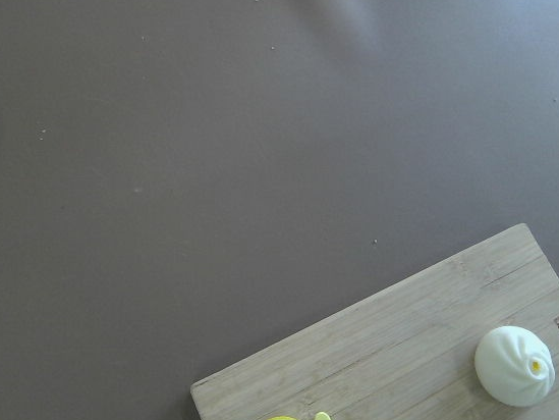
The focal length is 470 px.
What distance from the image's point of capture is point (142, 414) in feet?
1.11

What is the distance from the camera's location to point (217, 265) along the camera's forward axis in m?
0.38

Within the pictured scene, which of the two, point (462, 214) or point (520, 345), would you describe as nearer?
point (520, 345)

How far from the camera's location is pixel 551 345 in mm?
407

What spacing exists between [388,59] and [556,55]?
8.33 inches

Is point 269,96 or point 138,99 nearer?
point 138,99

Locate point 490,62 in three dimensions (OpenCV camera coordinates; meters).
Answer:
(0.229, -0.160, 0.520)

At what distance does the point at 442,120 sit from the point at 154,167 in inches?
11.32

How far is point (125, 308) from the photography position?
0.36m

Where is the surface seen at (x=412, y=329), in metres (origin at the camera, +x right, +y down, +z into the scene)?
(0.107, 0.096, 0.385)

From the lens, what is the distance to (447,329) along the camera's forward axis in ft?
1.28

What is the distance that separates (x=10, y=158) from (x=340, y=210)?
0.915ft

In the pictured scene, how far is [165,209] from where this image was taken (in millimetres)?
389

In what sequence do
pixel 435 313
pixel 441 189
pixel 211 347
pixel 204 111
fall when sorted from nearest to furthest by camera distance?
pixel 211 347
pixel 435 313
pixel 204 111
pixel 441 189

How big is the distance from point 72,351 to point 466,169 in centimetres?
38.3

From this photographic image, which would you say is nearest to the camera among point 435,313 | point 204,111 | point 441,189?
point 435,313

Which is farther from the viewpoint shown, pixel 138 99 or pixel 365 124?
pixel 365 124

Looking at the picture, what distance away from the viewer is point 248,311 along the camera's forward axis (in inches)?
14.87

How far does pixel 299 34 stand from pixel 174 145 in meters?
0.18

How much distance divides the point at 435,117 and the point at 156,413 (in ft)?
1.21

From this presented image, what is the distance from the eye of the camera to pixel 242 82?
0.44 metres

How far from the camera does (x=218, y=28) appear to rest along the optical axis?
45.8cm

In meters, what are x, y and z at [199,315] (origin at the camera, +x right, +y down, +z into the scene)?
(-0.063, 0.082, 0.368)
